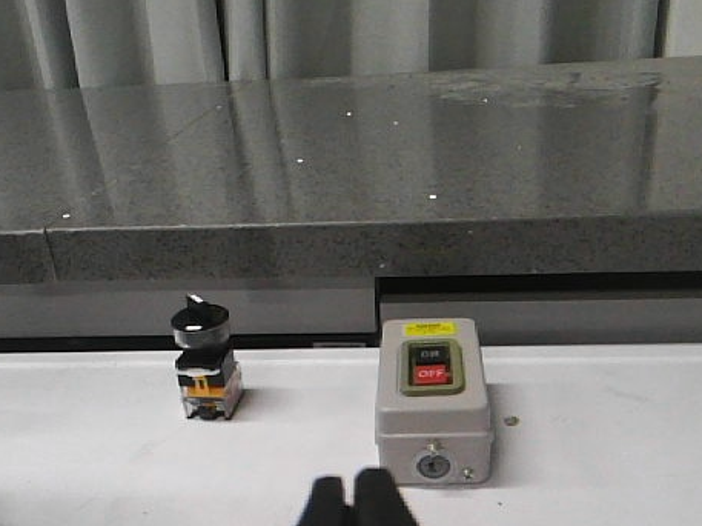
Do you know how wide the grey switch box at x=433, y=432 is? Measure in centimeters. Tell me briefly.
Something like 5.6 cm.
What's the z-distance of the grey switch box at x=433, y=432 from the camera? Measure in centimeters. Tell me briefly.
It's roughly 38.0 cm from the lens.
